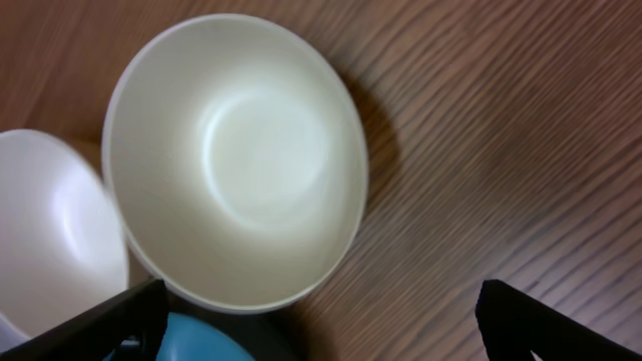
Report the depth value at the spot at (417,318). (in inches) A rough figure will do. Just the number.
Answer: 9
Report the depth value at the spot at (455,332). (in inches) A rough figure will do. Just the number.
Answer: 9
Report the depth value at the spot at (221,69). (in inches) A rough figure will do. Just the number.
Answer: 9
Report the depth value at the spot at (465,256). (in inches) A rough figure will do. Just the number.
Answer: 9
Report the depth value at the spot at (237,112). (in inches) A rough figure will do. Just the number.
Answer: 10
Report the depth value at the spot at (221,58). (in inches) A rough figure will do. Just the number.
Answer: 8
